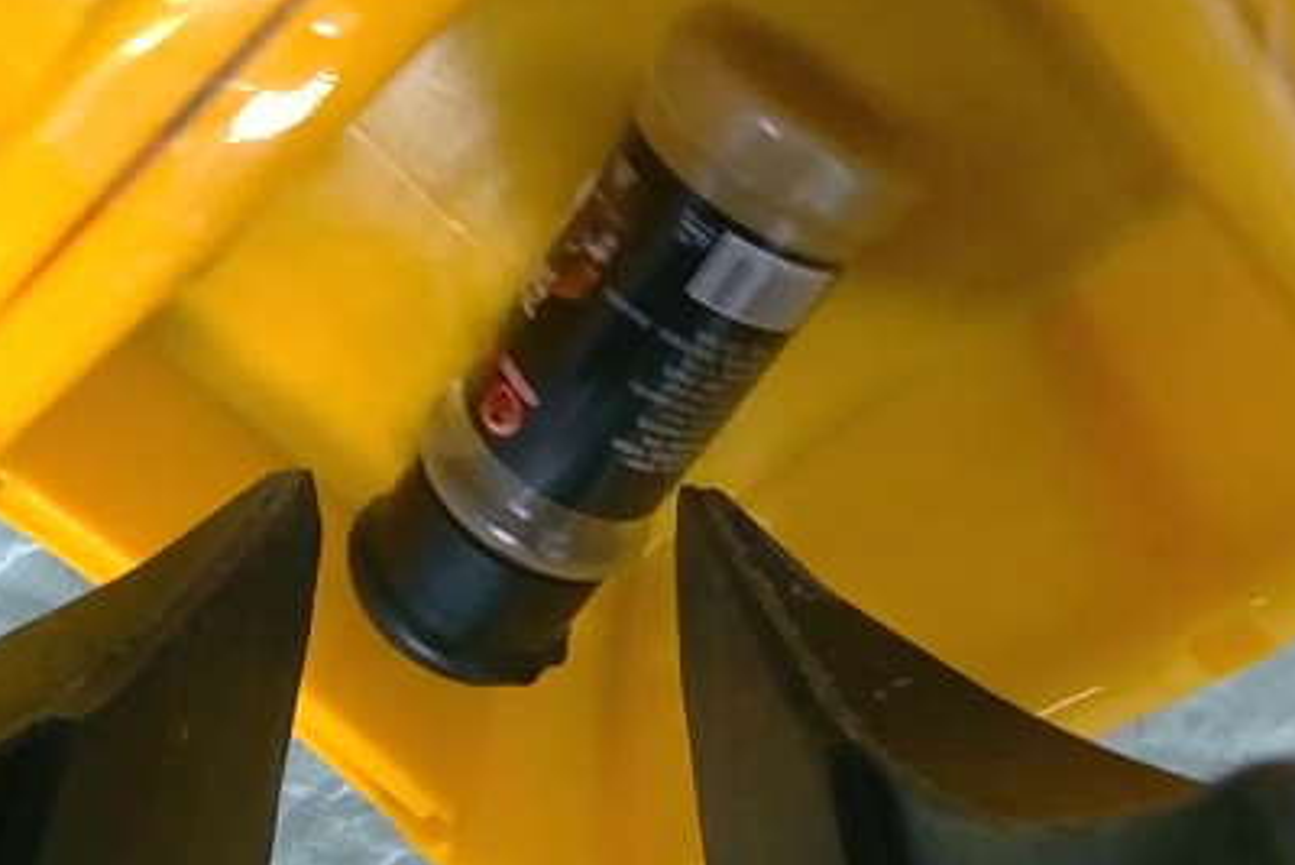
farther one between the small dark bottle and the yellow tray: The small dark bottle.
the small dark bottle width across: 3.3 centimetres.
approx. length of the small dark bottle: 11.0 centimetres.
